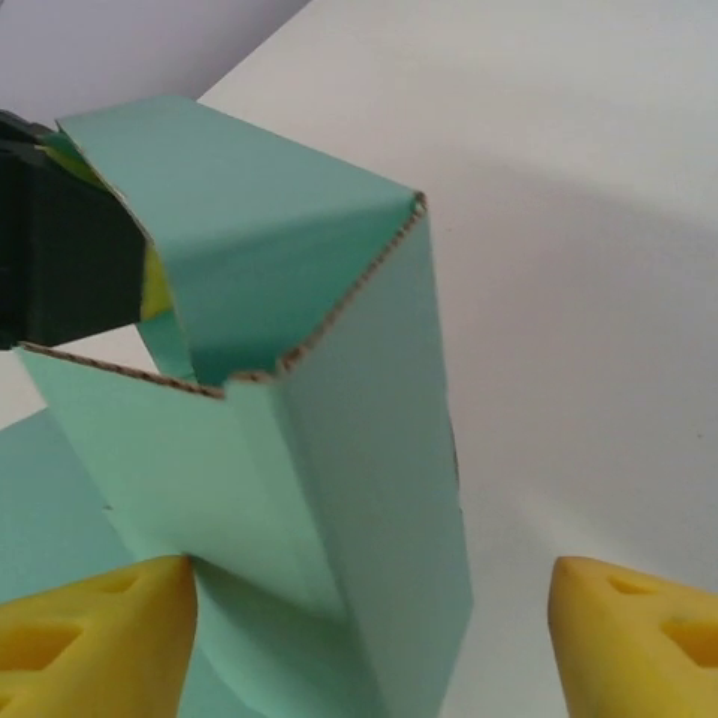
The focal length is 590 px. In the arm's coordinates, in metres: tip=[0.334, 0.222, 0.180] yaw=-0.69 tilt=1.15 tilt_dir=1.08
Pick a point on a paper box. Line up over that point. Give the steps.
Paper box: at (283, 456)
Spot straight below the gripper: (379, 580)
Gap right in the image: about 0.008 m (as if seen from straight overhead; perspective puts the point's pixel left of the landing spot)
Gap up in the image: about 0.001 m
Image right, in the arm's axes = (cos(yaw), sin(yaw)) = (cos(-0.69), sin(-0.69)) = (0.771, -0.637)
Image up, in the arm's axes = (-sin(yaw), cos(yaw)) = (0.637, 0.771)
Move = gap right * image right + gap up * image up = 0.008 * (0.771, -0.637) + 0.001 * (0.637, 0.771) = (0.007, -0.004) m
Target = tip + move = (0.334, 0.222) + (0.007, -0.004) = (0.341, 0.218) m
Length of the move = sqrt(0.007^2 + (-0.004)^2) = 0.008 m
Lined up before moving (within 0.02 m)? 0.008 < 0.02, so yes
